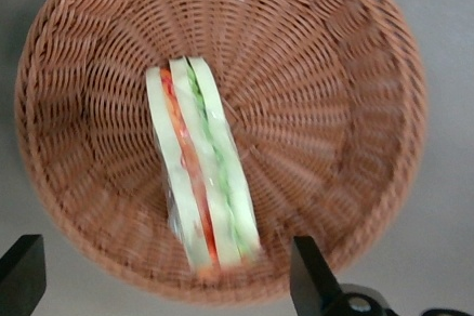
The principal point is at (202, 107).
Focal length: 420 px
Determine where the sandwich lies with respect to the gripper's fingertips, reporting x, y, z in cm with camera axes x forward, y left, z up.
(10.1, -1.7, -0.7)
